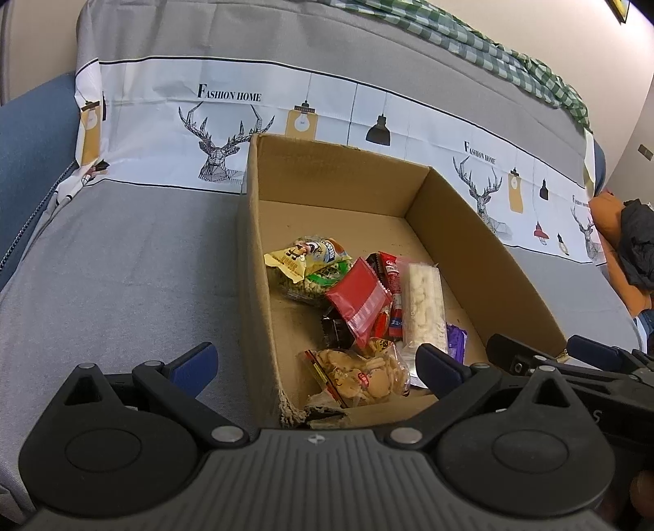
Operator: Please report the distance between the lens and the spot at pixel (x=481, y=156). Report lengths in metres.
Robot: 0.675 metres.
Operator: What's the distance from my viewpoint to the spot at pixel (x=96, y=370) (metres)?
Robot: 0.076 metres.
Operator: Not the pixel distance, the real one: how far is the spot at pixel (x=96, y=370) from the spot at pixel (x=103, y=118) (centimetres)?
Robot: 61.1 centimetres.
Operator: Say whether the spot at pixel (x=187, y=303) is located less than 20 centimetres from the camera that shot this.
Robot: No.
